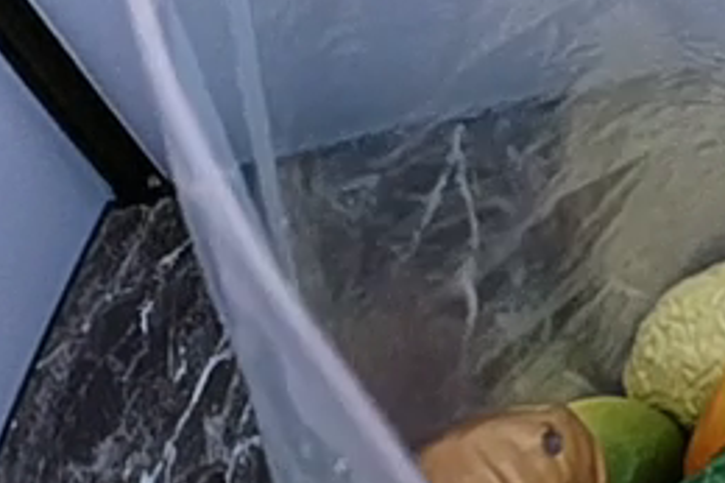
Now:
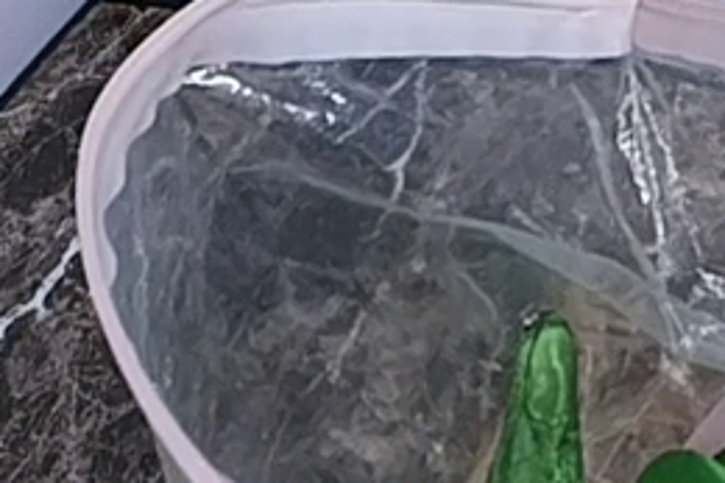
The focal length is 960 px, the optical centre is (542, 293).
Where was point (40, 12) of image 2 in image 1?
[52, 244]
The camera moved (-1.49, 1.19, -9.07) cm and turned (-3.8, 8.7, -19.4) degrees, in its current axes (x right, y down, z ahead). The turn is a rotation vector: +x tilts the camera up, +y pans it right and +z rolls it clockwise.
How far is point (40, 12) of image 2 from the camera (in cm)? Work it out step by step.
In image 1: (52, 244)
Lens distortion: too large to triangulate
Depth by eye ~ 66.8 cm
